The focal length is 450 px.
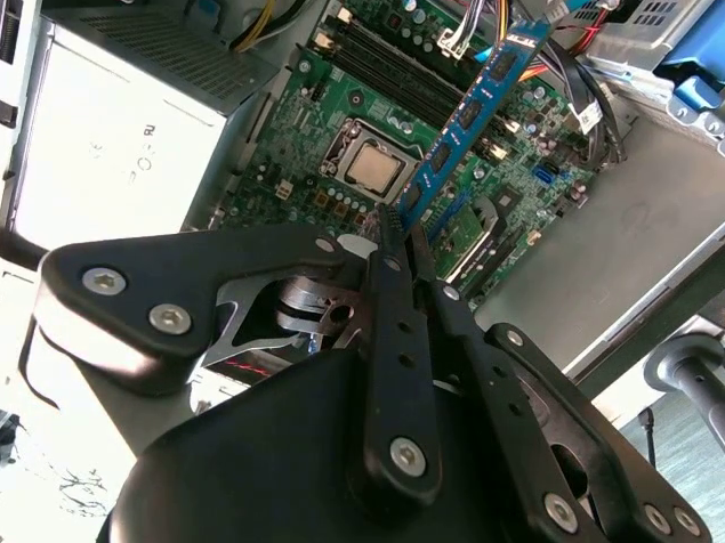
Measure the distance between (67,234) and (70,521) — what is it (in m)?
2.253

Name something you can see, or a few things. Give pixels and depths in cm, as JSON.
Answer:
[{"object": "ram", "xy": [473, 111], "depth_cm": 15.6}, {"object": "motherboard", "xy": [295, 168], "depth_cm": 36.2}]

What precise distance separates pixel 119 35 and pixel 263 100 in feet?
0.444

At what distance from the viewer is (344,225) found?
1.269 ft

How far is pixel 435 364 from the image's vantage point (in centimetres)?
10.9

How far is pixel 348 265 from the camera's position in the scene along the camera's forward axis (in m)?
0.129

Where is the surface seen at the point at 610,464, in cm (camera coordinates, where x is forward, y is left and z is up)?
(9.0, -4.9, -3.9)

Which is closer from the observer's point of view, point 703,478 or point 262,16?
point 262,16

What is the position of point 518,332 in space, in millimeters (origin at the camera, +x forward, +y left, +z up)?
(125, -43, -17)

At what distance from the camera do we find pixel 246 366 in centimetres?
27.5

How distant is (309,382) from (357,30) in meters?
0.286

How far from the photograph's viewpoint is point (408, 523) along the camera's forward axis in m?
0.064

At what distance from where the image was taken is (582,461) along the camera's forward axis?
0.095m

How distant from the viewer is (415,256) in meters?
0.145

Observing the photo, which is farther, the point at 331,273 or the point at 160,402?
the point at 331,273

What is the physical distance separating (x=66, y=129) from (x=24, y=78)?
0.99 inches

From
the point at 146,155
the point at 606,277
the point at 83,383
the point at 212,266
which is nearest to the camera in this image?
the point at 83,383

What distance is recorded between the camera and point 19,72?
18.5 centimetres
